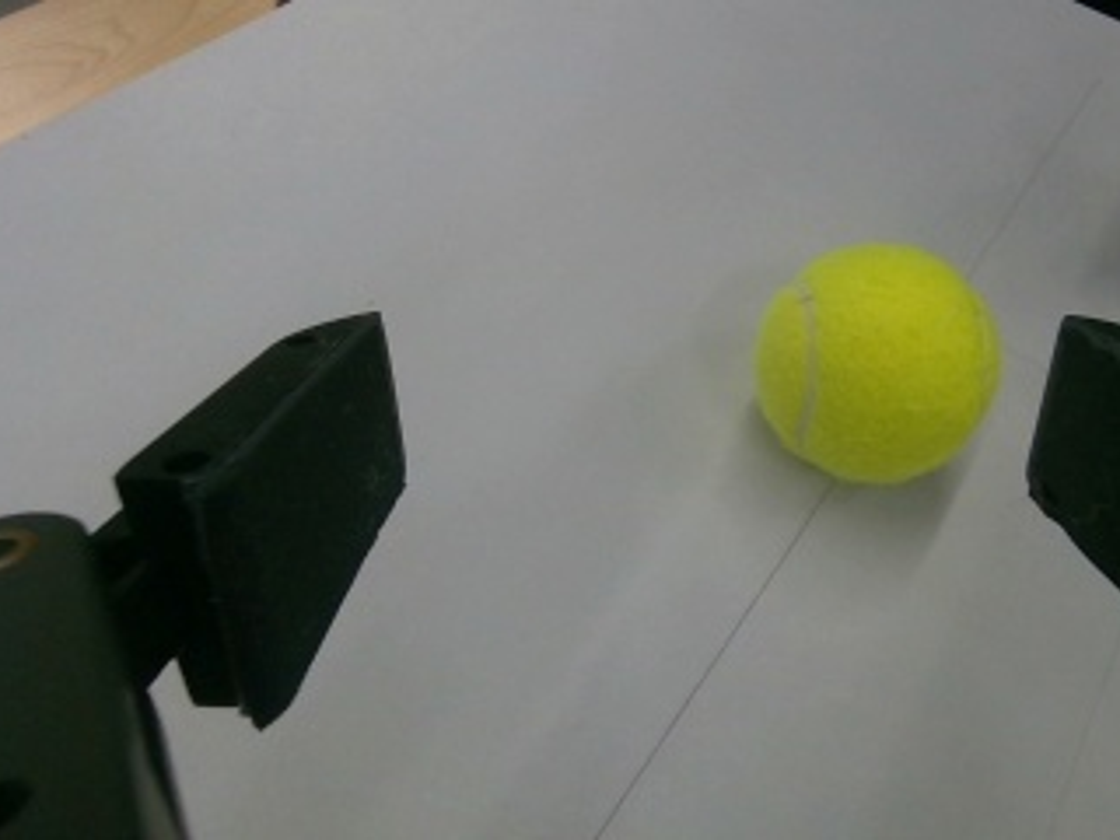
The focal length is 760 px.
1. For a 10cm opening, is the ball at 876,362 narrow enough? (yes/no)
Yes.
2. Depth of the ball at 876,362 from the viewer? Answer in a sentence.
The depth of the ball at 876,362 is 7.3in.
